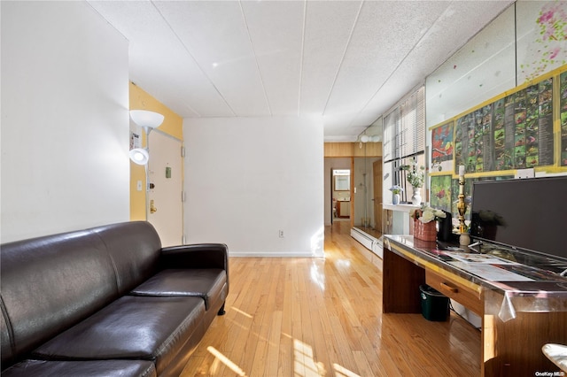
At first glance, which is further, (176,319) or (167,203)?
(167,203)

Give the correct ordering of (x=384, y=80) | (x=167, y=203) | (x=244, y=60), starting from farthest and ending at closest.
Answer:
(x=167, y=203) → (x=384, y=80) → (x=244, y=60)

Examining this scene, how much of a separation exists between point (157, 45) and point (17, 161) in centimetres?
150

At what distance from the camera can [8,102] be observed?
1.22 meters

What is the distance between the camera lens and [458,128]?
2252mm

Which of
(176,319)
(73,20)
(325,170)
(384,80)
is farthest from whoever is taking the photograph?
(325,170)

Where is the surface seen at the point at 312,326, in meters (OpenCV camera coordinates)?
(0.24, 1.17, 2.02)

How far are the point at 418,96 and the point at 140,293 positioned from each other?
144 inches

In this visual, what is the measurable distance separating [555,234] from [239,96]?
10.8 ft

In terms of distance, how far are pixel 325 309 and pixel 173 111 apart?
3.68m

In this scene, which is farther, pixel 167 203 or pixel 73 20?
pixel 167 203

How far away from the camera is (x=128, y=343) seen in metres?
1.04

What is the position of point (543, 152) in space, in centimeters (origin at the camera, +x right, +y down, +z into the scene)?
(164, -23, 150)

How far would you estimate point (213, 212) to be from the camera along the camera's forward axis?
14.0ft

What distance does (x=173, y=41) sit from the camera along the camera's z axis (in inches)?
83.0

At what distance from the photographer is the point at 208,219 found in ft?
14.0

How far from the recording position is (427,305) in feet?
7.00

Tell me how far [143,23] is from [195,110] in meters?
2.01

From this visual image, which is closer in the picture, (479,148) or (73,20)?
(73,20)

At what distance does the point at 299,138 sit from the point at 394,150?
162 centimetres

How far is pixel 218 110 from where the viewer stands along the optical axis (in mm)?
3896

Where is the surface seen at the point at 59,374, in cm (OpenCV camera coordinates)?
(-81, 68, 87)

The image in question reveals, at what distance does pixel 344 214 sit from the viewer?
9945mm
